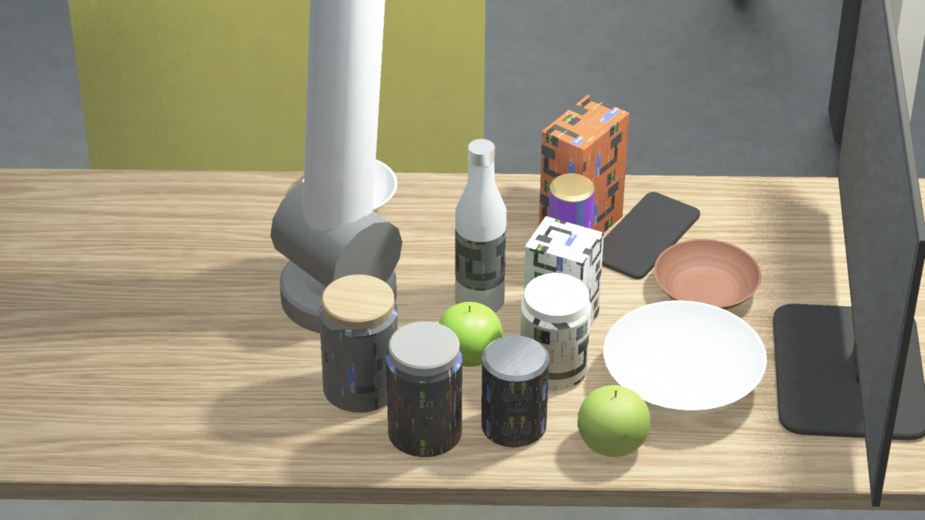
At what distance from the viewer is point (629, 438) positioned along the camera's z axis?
2370 millimetres

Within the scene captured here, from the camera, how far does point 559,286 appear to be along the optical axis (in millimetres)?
2456

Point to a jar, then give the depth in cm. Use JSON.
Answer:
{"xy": [424, 389], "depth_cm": 233.8}

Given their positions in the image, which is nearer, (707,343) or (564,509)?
(707,343)

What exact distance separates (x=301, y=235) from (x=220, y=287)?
167 mm

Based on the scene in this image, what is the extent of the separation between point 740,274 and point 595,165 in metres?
0.22

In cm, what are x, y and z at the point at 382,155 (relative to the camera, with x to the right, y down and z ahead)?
(-14.2, -18.6, 384.2)

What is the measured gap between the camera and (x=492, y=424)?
2408mm

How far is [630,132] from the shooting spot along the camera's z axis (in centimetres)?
437.0

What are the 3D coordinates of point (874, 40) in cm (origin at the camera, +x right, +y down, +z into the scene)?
(45.8, -24.5, 240.5)

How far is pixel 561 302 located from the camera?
7.987ft

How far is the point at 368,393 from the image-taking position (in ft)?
8.01

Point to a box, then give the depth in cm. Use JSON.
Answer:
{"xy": [588, 155], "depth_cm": 259.7}

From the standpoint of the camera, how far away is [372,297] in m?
2.40

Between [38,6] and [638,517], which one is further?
[38,6]

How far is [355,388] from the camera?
243.5 centimetres

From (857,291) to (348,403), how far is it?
59.0cm

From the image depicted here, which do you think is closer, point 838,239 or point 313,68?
point 313,68

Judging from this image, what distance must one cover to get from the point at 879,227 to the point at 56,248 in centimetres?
103.0
